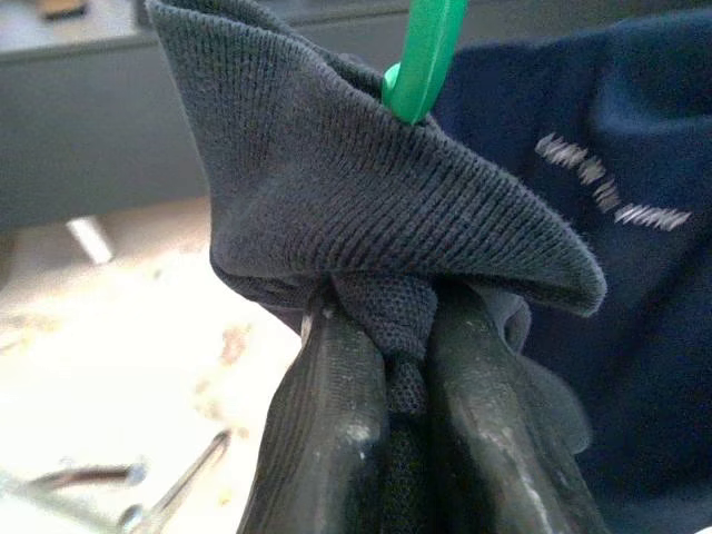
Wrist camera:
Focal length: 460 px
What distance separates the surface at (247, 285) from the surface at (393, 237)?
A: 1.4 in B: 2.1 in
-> B
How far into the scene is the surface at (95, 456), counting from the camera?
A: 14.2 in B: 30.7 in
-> B
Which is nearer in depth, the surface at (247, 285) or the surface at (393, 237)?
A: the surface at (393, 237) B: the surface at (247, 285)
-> A
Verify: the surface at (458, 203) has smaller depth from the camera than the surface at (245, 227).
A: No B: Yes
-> B
